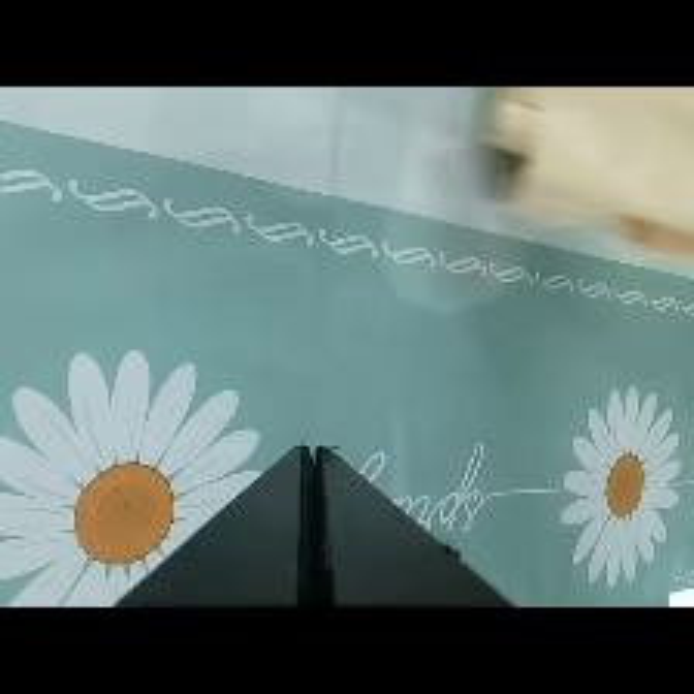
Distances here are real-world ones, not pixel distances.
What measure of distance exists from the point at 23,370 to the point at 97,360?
25 millimetres

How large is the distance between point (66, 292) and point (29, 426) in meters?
0.047

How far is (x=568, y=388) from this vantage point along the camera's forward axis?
414 millimetres

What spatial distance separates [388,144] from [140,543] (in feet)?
0.652

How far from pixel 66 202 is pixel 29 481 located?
0.317ft

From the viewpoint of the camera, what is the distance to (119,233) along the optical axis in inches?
10.53

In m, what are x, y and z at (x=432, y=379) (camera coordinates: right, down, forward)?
(0.052, 0.010, 0.357)

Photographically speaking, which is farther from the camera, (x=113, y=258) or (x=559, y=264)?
(x=559, y=264)

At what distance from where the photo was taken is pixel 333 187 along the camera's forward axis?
31.7cm

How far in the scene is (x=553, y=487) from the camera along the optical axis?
41.3 cm

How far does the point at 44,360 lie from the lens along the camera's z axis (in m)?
0.256

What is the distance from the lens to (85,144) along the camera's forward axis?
258 millimetres

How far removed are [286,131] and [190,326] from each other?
8.9cm

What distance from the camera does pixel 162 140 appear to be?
274mm

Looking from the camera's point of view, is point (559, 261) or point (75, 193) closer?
point (75, 193)

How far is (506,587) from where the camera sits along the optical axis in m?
0.397

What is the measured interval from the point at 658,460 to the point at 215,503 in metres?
0.307

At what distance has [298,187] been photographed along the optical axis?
30.8 centimetres

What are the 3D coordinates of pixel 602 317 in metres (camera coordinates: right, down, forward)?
(0.160, -0.024, 0.427)

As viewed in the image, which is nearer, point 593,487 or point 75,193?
point 75,193

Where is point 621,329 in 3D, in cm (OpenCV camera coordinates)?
(17.5, -1.7, 43.8)
